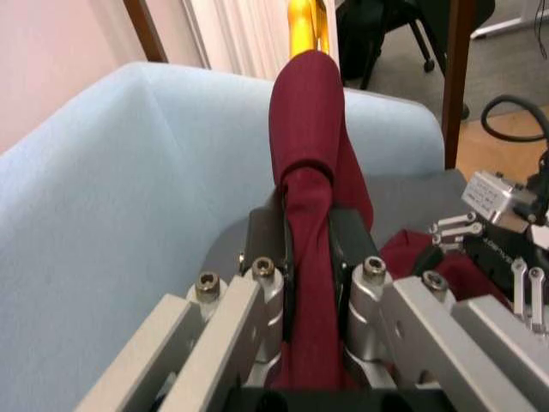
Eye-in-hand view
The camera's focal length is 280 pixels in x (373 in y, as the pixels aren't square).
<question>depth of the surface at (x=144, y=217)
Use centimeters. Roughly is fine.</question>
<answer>Roughly 56 cm</answer>
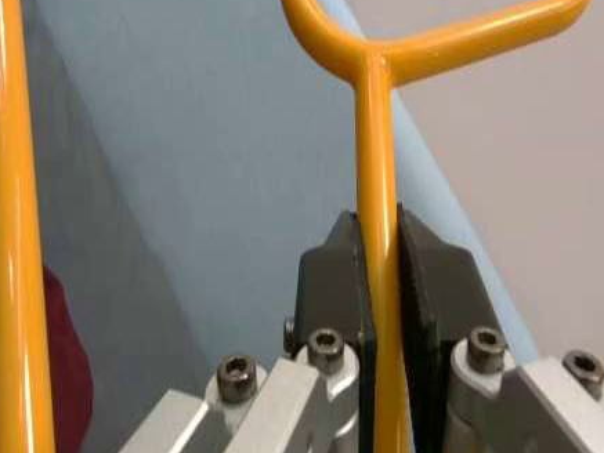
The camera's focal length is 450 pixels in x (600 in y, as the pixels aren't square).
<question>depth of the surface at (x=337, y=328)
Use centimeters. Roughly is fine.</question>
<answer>Roughly 9 cm</answer>
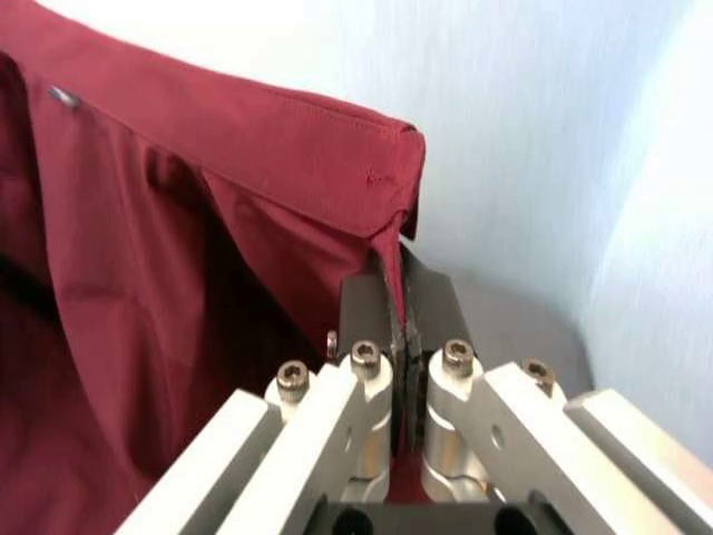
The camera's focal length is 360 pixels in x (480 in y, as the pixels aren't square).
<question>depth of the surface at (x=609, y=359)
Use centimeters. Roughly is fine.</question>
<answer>Roughly 42 cm</answer>
